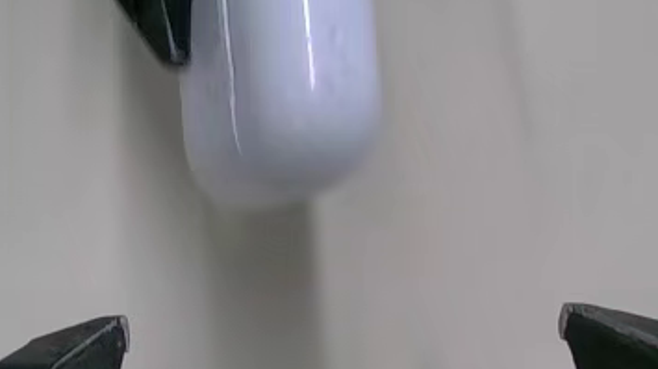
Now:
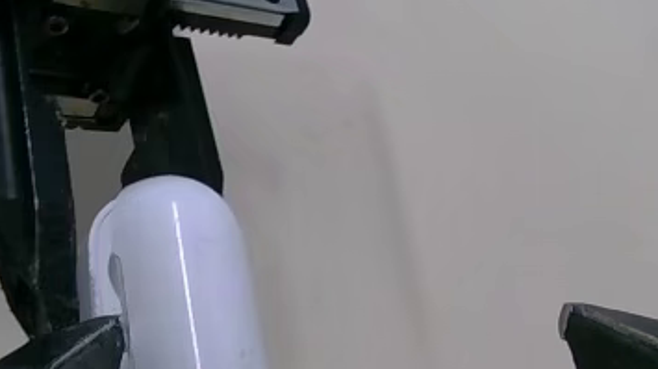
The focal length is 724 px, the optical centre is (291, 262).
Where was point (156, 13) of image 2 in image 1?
out of view
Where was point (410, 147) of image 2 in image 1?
out of view
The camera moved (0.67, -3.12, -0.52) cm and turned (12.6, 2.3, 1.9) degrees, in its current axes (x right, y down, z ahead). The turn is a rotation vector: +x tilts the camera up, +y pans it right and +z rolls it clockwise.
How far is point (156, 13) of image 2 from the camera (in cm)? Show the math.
In image 1: out of view, so can't triangulate
Estimated depth ≈ 14.7 cm
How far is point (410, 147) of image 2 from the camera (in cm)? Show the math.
In image 1: out of view, so can't triangulate
Estimated depth ≈ 28.6 cm
